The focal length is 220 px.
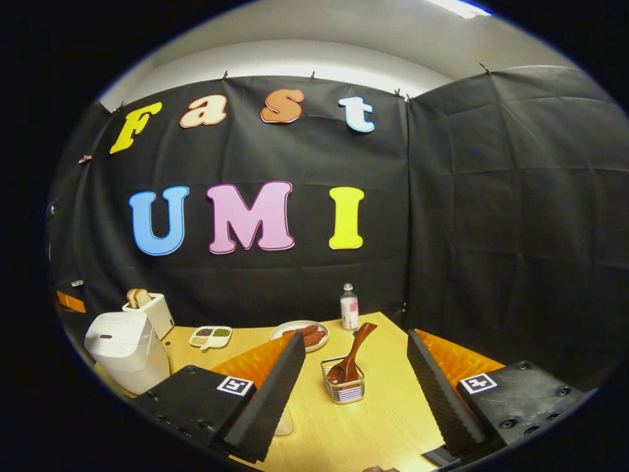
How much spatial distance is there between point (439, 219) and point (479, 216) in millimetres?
222

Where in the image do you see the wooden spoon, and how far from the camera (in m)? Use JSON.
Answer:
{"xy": [352, 356], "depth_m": 0.371}

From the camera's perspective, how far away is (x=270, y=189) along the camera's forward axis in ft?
2.902

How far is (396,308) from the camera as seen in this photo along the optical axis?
1087 millimetres

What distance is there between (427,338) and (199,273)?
0.899 m

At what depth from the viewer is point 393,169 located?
3.498 feet

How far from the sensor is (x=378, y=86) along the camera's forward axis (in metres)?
1.018

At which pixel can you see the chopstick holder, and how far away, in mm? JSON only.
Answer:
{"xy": [343, 389], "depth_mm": 304}

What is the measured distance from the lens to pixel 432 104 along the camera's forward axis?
834 millimetres

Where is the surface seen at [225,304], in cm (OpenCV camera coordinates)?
(-40.9, 33.1, 82.4)

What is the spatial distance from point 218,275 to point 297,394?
2.051 feet

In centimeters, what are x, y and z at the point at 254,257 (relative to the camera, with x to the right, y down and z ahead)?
(-25.9, 10.3, 86.8)

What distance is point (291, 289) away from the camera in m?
0.914

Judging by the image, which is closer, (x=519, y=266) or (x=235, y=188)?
(x=519, y=266)

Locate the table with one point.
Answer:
(386, 419)

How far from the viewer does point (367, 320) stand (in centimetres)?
73.4

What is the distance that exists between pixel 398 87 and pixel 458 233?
1.257m

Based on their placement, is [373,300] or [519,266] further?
[373,300]

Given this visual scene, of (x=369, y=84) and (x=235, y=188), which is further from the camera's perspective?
(x=369, y=84)

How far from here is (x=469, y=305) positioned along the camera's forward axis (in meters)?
0.671
